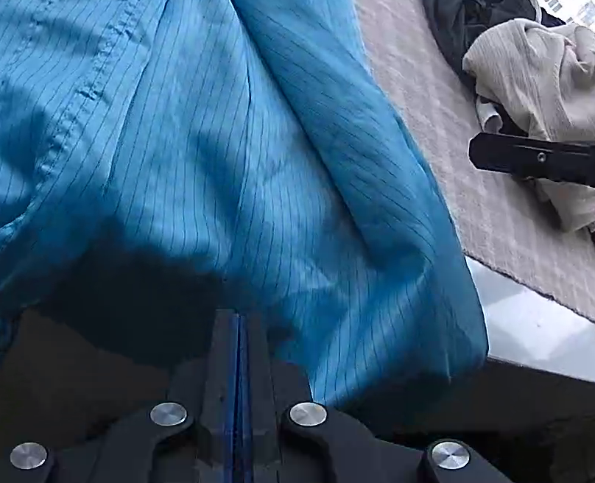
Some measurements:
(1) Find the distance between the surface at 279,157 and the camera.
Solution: About 20.0 centimetres
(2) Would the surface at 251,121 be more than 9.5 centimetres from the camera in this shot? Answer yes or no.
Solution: Yes
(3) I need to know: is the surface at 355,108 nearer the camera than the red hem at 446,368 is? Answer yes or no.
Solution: Not in view
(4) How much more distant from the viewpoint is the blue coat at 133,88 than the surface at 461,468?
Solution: About 9.6 centimetres
